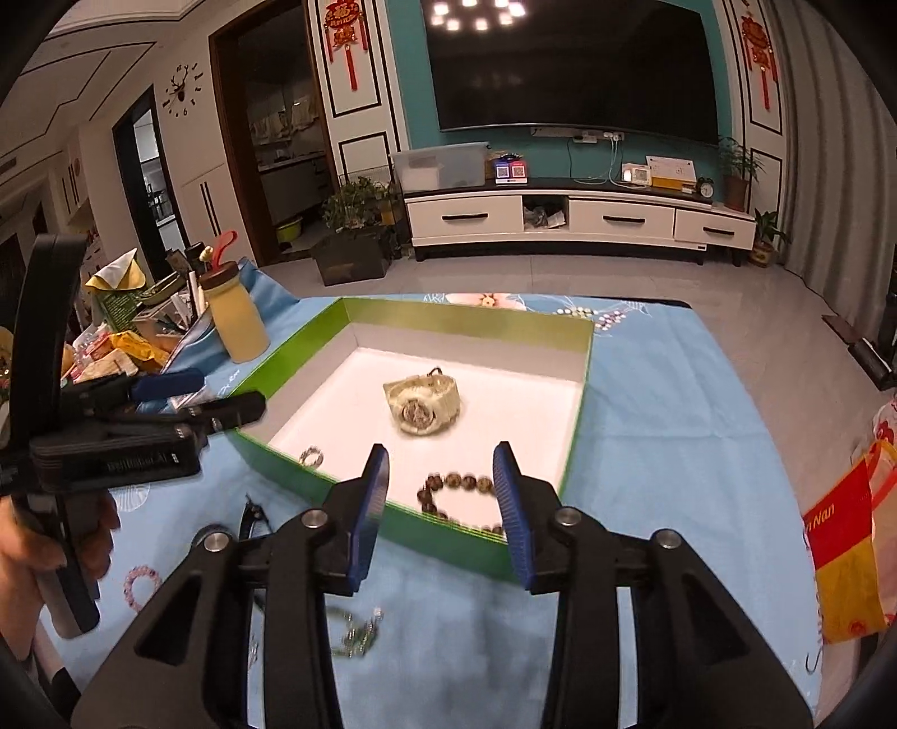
From the image, the width of the wristwatch is estimated at 0.061m.
